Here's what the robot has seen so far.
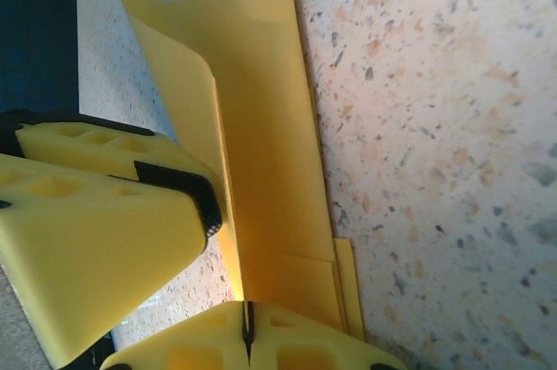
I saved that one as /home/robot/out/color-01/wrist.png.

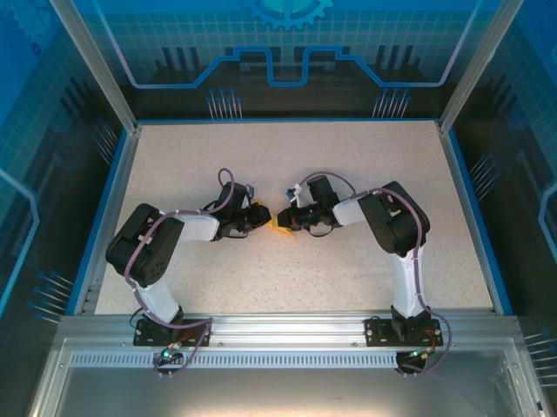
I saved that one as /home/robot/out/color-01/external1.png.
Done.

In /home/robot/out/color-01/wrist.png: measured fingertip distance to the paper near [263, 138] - 4.5 centimeters.
